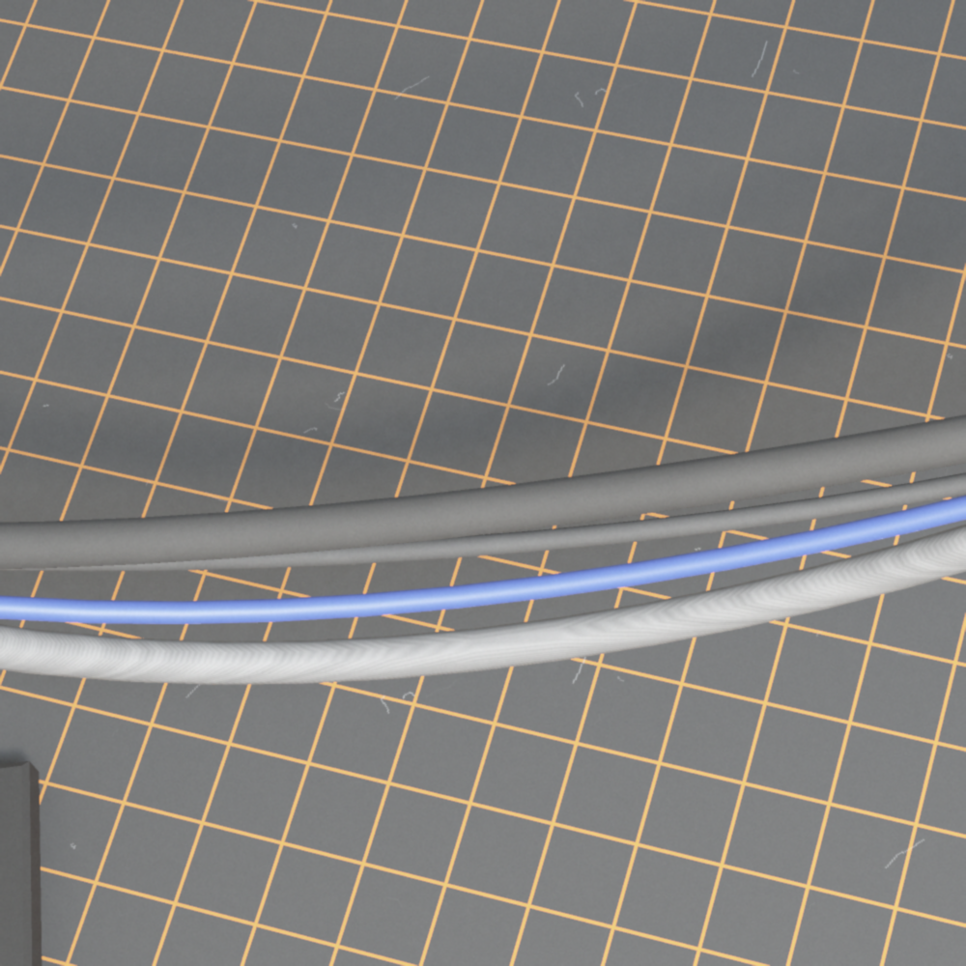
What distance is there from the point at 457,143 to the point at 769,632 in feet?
0.691

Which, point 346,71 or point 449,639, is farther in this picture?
point 346,71

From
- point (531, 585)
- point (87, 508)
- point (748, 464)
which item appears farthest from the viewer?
point (87, 508)

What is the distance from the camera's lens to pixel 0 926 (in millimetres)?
855

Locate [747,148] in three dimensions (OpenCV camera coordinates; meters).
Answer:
(0.090, -0.114, 0.948)

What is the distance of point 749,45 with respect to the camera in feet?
3.166

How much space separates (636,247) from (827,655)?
0.159m

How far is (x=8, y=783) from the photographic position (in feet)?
2.866

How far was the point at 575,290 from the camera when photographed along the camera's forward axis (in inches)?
36.81

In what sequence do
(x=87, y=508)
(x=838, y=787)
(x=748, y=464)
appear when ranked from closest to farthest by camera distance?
1. (x=748, y=464)
2. (x=838, y=787)
3. (x=87, y=508)

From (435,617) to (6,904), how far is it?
0.528ft

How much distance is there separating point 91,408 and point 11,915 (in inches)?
7.08

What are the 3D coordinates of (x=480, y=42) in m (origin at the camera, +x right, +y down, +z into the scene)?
(-0.001, -0.154, 0.980)

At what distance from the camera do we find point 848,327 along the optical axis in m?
0.916

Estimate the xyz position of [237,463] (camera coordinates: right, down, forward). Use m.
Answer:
(-0.081, -0.007, 0.926)

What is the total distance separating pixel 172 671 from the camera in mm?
698

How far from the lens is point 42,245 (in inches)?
38.19

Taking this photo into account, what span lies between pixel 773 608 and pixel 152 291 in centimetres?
33.7

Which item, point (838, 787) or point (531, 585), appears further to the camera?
point (838, 787)

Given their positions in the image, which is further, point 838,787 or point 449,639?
point 838,787

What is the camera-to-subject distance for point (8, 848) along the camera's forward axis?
0.865 meters

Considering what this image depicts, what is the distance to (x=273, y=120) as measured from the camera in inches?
38.52
